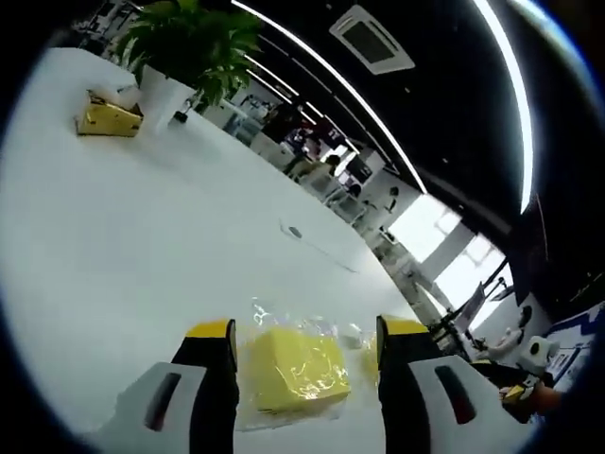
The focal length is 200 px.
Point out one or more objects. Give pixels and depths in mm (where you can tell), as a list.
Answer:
- potted plant [180, 46]
- yellow tissue box [109, 115]
- white table [123, 246]
- square yellow silicone block [293, 371]: 127 mm

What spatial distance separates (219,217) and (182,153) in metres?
0.201

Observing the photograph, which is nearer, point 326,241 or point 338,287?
point 338,287

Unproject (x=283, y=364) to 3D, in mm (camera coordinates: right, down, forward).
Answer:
(-18, 106, 128)

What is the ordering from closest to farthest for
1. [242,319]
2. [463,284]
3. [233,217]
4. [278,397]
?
[278,397] → [242,319] → [233,217] → [463,284]

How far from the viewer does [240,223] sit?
13.06 inches

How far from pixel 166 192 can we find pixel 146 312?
0.187 metres

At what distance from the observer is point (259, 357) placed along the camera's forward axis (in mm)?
142

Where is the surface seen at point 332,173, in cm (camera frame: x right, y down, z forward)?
(36.8, -75.2, 274.2)

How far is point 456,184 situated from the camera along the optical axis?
354.9 centimetres

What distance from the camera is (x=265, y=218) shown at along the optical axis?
0.425 metres

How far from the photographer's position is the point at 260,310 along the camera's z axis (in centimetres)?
21.3

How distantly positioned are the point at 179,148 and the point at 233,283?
1.115 ft

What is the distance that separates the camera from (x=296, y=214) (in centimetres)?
60.7

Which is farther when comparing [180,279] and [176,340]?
[180,279]

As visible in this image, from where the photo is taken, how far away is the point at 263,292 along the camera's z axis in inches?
9.49

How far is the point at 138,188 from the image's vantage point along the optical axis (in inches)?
7.47

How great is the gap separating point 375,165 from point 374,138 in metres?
1.178
